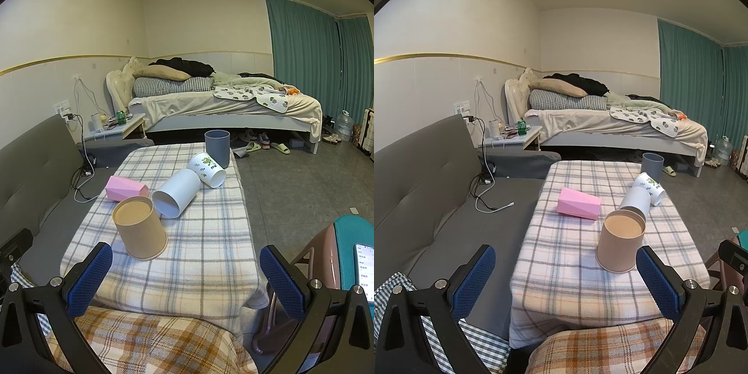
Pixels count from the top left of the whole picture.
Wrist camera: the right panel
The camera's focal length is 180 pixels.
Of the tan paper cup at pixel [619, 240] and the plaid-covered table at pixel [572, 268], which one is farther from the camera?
The plaid-covered table.
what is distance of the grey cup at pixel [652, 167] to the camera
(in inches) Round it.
About 19 inches.
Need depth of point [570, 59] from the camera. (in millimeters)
About 2458 millimeters.
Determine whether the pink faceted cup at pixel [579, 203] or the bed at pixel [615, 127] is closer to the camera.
The pink faceted cup.
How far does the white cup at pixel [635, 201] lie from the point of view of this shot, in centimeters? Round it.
About 36 centimeters.
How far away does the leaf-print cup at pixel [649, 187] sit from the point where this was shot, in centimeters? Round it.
About 44 centimeters.
